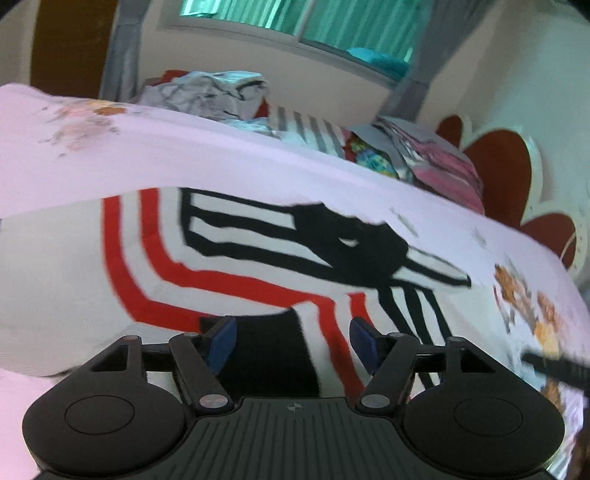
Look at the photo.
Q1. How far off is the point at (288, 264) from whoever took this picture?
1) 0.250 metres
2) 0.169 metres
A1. 1) 0.250 metres

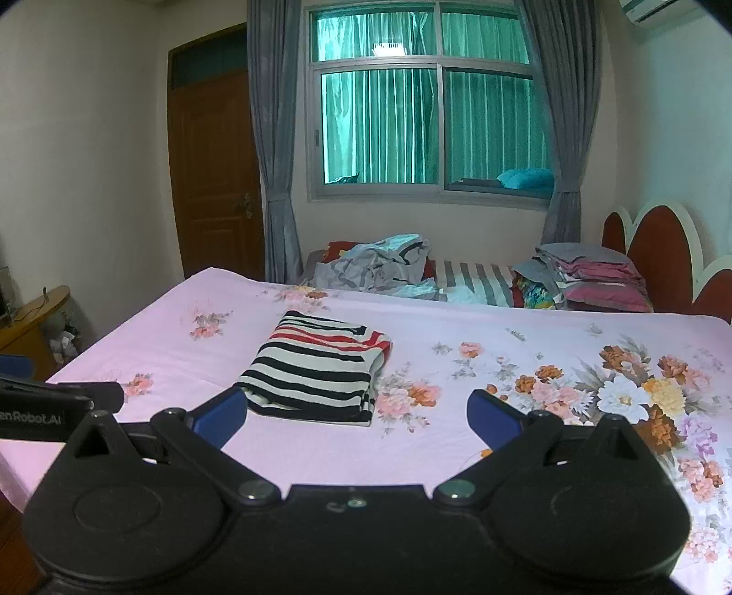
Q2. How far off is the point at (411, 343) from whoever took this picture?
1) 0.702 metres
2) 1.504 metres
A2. 1) 0.702 metres

